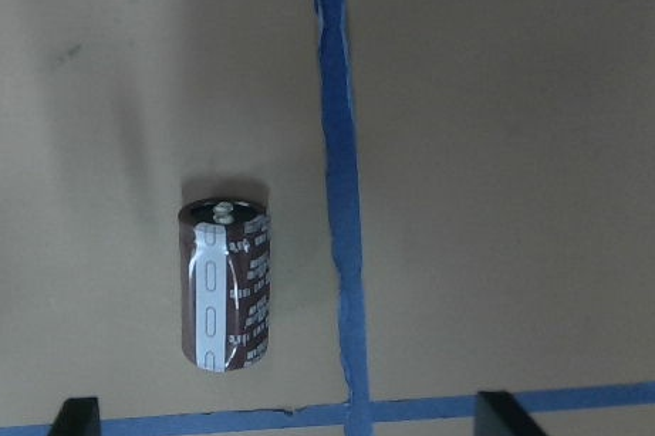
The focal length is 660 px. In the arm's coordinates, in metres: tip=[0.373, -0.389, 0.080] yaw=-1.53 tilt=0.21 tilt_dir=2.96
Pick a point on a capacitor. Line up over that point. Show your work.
Capacitor: at (228, 284)
Where the gripper would land: (275, 271)
Offset right in the image: about -0.016 m
Offset up in the image: about 0.010 m
Image right, in the arm's axes = (cos(yaw), sin(yaw)) = (cos(-1.53), sin(-1.53)) = (0.041, -0.999)
Image up, in the arm's axes = (-sin(yaw), cos(yaw)) = (0.999, 0.041)
Move = offset right * image right + offset up * image up = -0.016 * (0.041, -0.999) + 0.010 * (0.999, 0.041) = (0.009, 0.016) m
New position = tip + move = (0.373, -0.389) + (0.009, 0.016) = (0.382, -0.373) m
Distance to move = sqrt(0.009^2 + 0.016^2) = 0.018 m
Lined up already (within 0.02 m)? 0.018 < 0.02, so yes
